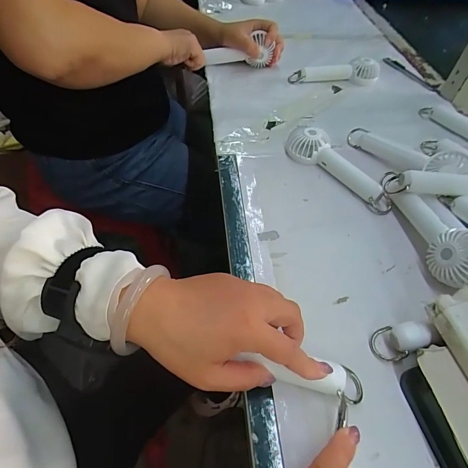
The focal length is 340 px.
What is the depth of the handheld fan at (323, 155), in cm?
43.9
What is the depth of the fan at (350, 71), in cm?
60.1
